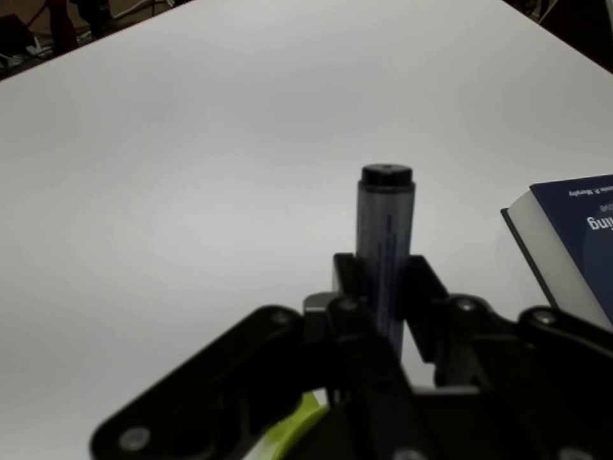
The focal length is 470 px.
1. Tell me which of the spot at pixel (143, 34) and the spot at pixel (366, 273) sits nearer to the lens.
The spot at pixel (366, 273)
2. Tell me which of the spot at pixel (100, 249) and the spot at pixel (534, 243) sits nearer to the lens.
The spot at pixel (100, 249)
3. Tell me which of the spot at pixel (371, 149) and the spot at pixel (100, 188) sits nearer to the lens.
The spot at pixel (100, 188)
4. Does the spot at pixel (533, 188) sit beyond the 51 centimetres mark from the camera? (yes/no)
No
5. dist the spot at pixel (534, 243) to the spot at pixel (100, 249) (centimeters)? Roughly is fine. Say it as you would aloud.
Thirty-five centimetres
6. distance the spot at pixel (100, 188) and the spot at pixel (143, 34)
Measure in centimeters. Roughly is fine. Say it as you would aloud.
Eighteen centimetres
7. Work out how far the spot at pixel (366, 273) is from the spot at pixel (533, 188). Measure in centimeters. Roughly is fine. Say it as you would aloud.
Twenty-nine centimetres
